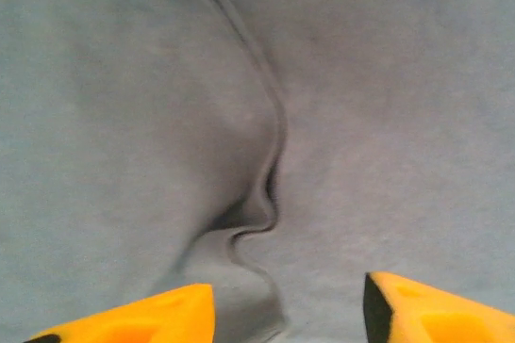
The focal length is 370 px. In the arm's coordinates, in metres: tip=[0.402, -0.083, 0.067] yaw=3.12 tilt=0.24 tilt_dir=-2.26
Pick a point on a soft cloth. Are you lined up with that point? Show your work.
Soft cloth: pixel (135, 133)
Going straight down, the gripper lands at: (268, 210)
Offset right in the image ≈ -0.046 m
Offset up in the image ≈ 0.033 m
Image right, in the arm's axes = (cos(yaw), sin(yaw)) = (cos(3.12), sin(3.12)) = (-1.000, 0.022)
Image up, in the arm's axes = (-sin(yaw), cos(yaw)) = (-0.022, -1.000)
Move = offset right × image right + offset up × image up = -0.046 × (-1.000, 0.022) + 0.033 × (-0.022, -1.000) = (0.045, -0.034) m
Target = tip + move = (0.402, -0.083) + (0.045, -0.034) = (0.447, -0.117) m
Length of the move = √(0.045² + (-0.034)²) = 0.056 m
Lined up (within 0.02 m)? 0.056 ≥ 0.02, so no
